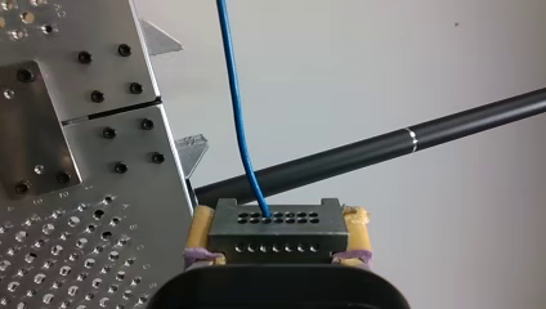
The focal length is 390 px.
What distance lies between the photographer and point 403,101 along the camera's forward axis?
1.160 meters

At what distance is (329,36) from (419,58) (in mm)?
298

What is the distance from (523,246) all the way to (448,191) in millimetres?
429

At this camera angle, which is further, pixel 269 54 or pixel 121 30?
pixel 269 54

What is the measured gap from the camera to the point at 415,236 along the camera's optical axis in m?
1.264

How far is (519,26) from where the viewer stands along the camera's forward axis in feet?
4.048

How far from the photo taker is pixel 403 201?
4.004 ft

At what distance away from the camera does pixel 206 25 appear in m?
0.878

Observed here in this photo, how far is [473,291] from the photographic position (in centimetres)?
138.9

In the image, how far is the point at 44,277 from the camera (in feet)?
1.077

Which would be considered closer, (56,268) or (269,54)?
(56,268)

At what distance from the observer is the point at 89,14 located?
296 mm

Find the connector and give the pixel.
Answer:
(277, 237)

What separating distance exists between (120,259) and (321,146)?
81.6 centimetres

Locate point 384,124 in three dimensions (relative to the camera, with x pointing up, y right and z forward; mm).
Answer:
(123, 327, 1157)

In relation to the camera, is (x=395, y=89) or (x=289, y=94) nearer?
(x=289, y=94)

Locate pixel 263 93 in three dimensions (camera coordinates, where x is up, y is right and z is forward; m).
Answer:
(0.190, -0.030, 1.020)

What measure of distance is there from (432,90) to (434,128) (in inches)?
32.03
